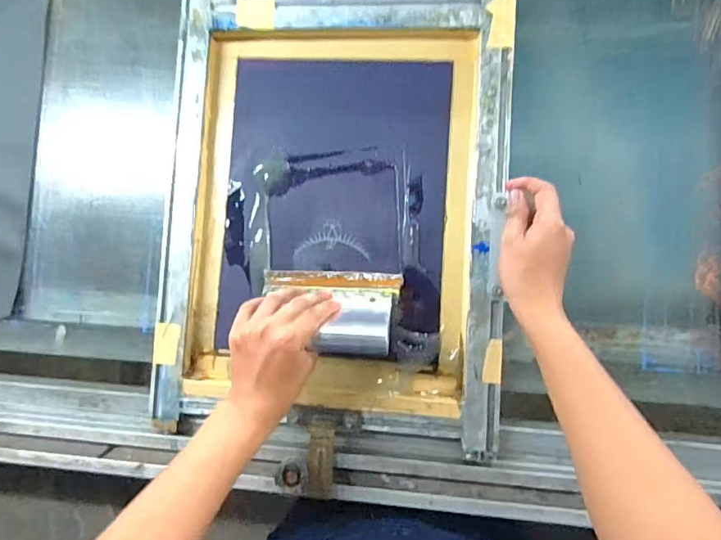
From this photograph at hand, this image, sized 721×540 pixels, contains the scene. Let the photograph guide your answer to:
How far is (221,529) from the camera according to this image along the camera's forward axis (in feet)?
5.15

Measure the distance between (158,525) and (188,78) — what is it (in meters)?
0.49

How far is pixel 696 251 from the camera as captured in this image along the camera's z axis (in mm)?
575

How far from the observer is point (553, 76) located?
0.60 m

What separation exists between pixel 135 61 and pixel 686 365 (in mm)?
756

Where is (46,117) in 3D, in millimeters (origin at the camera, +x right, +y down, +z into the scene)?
(-422, -205, 639)

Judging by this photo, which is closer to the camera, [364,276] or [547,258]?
[547,258]

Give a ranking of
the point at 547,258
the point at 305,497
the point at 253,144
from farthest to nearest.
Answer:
the point at 253,144 > the point at 305,497 > the point at 547,258

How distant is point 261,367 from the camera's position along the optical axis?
1.534 ft

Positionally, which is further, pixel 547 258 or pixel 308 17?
pixel 308 17

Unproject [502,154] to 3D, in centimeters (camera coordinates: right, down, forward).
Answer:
(15.9, -13.2, 56.6)

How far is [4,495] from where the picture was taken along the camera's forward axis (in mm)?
1588

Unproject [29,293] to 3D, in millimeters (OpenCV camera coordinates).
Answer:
(-437, 30, 638)

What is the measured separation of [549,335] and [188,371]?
0.41 meters

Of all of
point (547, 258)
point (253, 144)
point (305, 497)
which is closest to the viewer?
point (547, 258)

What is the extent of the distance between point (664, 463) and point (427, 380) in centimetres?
25.2

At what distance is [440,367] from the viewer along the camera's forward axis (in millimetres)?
589

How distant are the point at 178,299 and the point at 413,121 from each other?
1.173 feet

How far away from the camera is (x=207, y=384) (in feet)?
1.98

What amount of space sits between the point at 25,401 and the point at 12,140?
345 mm

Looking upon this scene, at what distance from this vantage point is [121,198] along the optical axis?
623mm

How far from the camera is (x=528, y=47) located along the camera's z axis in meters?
0.61

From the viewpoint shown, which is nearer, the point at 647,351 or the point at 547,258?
the point at 547,258
